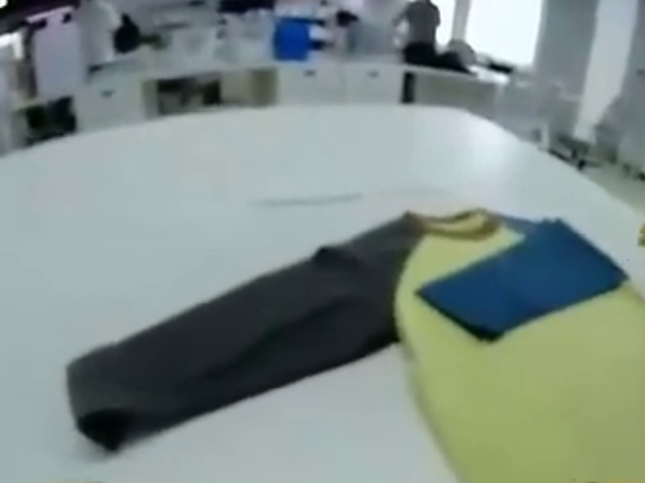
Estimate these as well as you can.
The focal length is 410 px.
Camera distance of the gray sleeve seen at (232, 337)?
approximately 31.9 centimeters
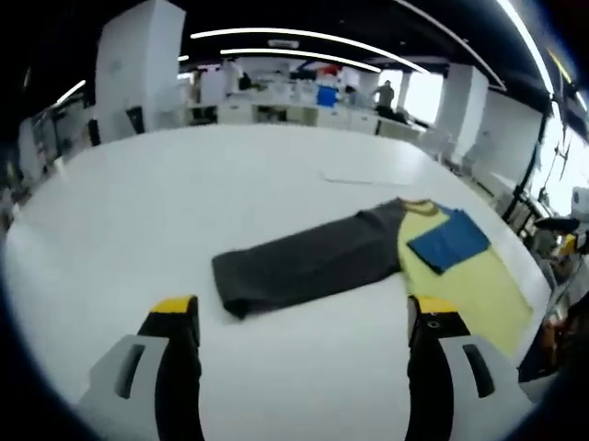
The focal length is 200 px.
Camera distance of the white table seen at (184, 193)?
approximately 36.3 centimeters
